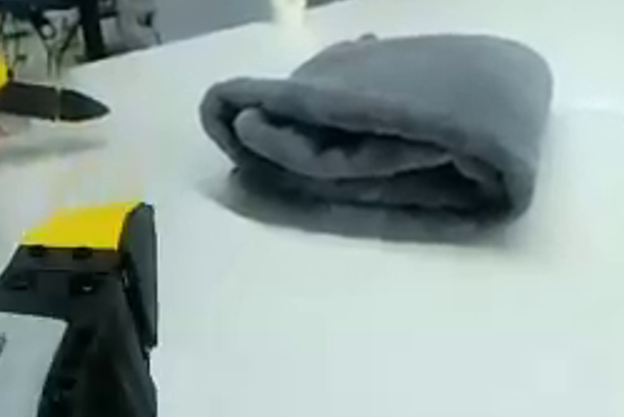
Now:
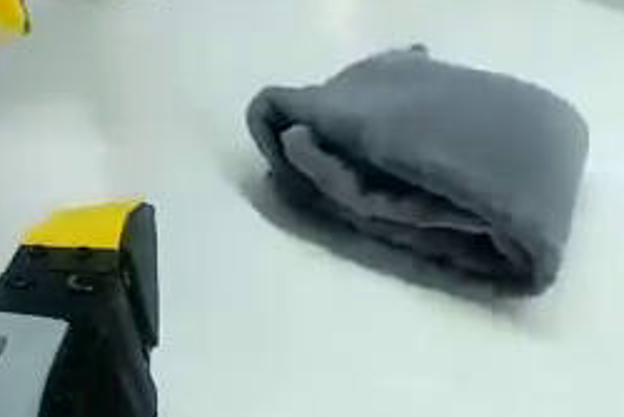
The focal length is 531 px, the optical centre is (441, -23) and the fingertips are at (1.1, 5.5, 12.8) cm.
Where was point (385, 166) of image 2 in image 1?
[333, 121]
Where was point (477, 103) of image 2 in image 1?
[422, 54]
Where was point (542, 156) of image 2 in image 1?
[492, 79]
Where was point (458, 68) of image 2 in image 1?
[405, 39]
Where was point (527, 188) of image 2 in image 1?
[478, 106]
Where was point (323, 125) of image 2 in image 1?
[269, 102]
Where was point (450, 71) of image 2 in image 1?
[397, 42]
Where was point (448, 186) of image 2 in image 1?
[395, 122]
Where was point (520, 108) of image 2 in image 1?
[466, 49]
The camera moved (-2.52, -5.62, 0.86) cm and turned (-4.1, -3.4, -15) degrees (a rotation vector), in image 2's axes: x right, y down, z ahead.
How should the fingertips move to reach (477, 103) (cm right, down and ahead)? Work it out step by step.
In image 1: (422, 54)
Lens distortion: small
Corrected for the turn = (422, 54) rotated by (4.1, 3.4, 15) degrees = (439, 13)
Shift in y = 13 − 103 = -90 px
Pixels from centre = 13 − (-23) = 36 px
Depth = (focal length × move down − pixels from centre × move ahead) / shift = (531 × (-5.62) − 36 × 0.86) / (-90) = (-2984.22 − 30.96) / (-90) = -3015.18 / (-90) = 33.5 cm
Right of the camera ≈ 2.3 cm
Down from the camera ≈ 8.1 cm
Offset = (right, down, depth) − fingertips = (2.3, 8.1, 33.5) − (1.1, 5.5, 12.8) = (1.2, 2.6, 20.7) cm
If I closed now, would that point be between the fingertips? no
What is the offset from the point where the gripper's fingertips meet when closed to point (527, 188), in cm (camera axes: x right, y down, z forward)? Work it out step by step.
In image 1: (478, 106)
Lens distortion: too large to triangulate
Depth ≈ 25.4 cm
Right of the camera ≈ 4.4 cm
Down from the camera ≈ 10.8 cm
Offset = (right, down, depth) − fingertips = (4.4, 10.8, 25.4) − (1.1, 5.5, 12.8) = (3.3, 5.3, 12.6) cm
If I closed now, would that point be between the fingertips? no
